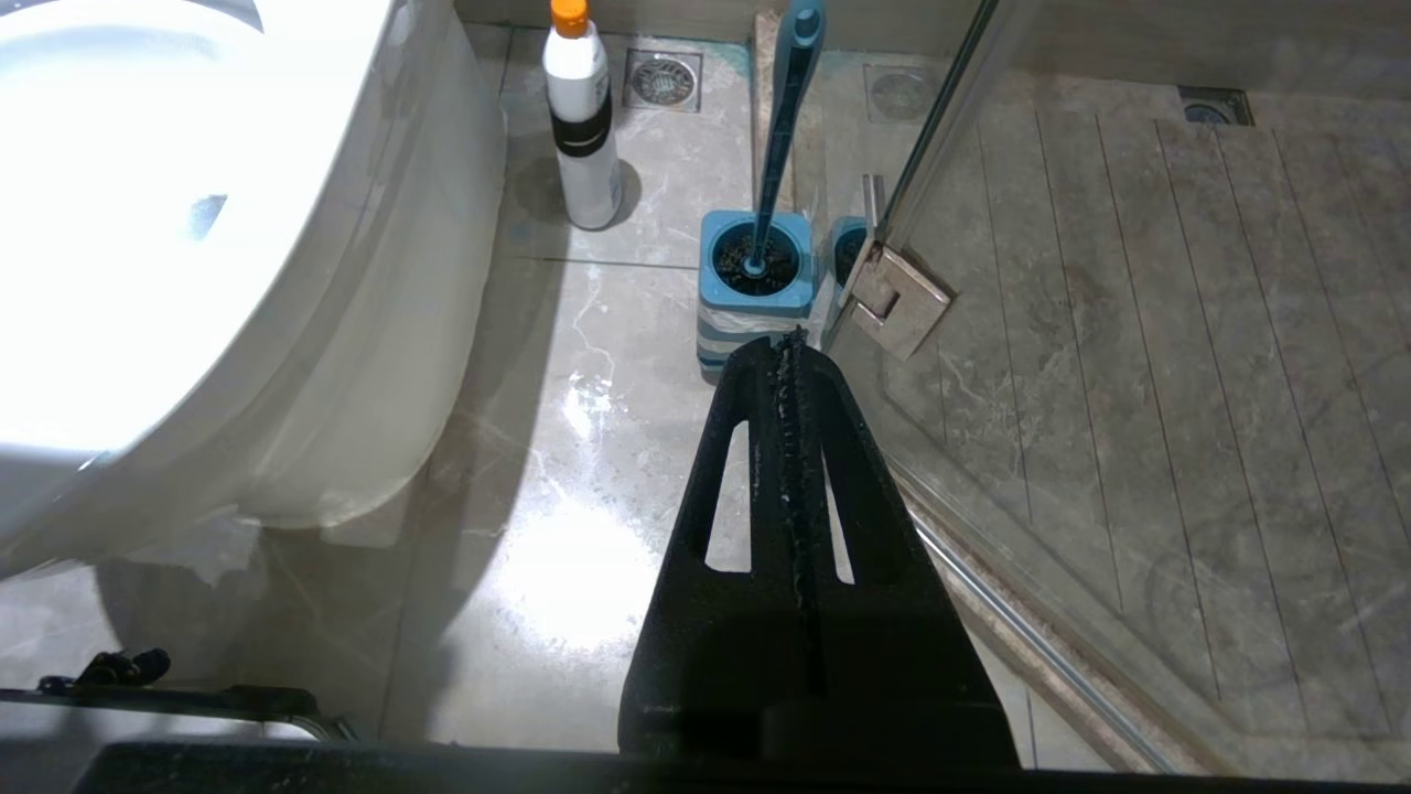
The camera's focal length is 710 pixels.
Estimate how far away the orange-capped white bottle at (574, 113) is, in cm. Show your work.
Actual span ≈ 6.4 cm
Edge pixels: (550, 117), (613, 109)
Span in the image = √((613 - 550)² + (117 - 109)²) = 64 px
Distance from the camera = focal length · actual span / span in the image = 710 · 6.4 / 64 = 71.0 cm
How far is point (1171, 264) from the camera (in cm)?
33.6
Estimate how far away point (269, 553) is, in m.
0.687
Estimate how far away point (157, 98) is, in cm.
52.3
